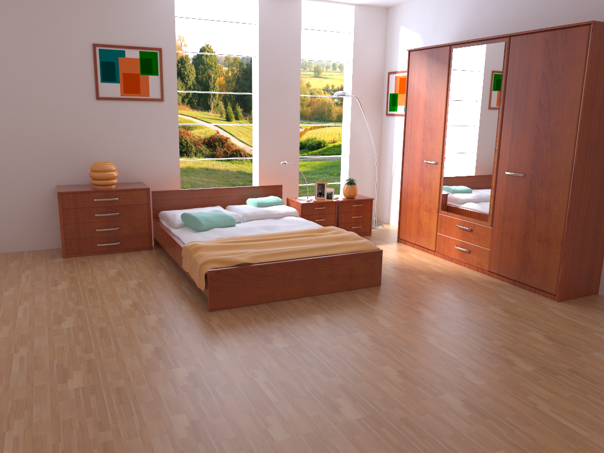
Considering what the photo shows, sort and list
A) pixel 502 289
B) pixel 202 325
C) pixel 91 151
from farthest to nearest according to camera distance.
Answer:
1. pixel 91 151
2. pixel 502 289
3. pixel 202 325

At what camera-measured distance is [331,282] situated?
13.2ft

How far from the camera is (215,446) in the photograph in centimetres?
217

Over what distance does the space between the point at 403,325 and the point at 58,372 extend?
6.78 feet

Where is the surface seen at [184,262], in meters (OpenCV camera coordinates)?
(-0.93, 0.29, 4.15)

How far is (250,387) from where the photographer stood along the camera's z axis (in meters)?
2.63

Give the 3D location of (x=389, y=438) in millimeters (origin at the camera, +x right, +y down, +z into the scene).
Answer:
(373, 909, 2241)

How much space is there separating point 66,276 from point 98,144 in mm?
1484

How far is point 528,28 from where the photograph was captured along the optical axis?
4.50m

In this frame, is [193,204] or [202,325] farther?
[193,204]

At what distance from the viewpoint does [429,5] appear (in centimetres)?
560

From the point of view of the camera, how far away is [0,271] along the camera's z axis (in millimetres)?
4412

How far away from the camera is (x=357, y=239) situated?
4.37m

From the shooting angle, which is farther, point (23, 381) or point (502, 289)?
point (502, 289)

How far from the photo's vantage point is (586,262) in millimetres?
3973

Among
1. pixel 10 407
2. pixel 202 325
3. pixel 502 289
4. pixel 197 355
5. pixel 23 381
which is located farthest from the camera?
pixel 502 289

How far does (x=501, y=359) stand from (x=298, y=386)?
1206mm

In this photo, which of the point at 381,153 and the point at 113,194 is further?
the point at 381,153

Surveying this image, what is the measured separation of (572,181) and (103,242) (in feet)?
13.2

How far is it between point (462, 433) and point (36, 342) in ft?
7.94

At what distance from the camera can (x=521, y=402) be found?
2542 millimetres

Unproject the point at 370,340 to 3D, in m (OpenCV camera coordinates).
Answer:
(0.42, 0.70, 3.20)

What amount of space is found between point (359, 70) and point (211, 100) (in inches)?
95.9
